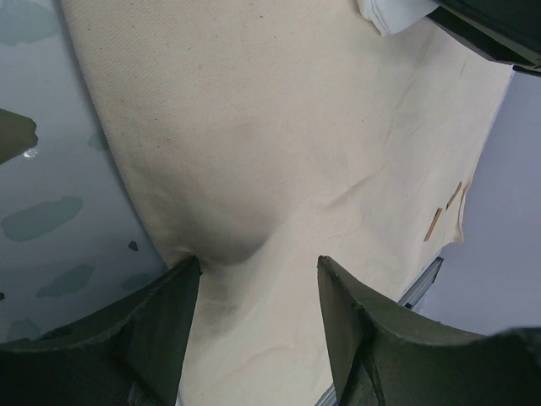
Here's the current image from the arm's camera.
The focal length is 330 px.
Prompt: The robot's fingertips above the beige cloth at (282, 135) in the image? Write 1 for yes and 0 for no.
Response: 0

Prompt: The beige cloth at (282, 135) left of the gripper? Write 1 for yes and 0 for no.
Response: 0

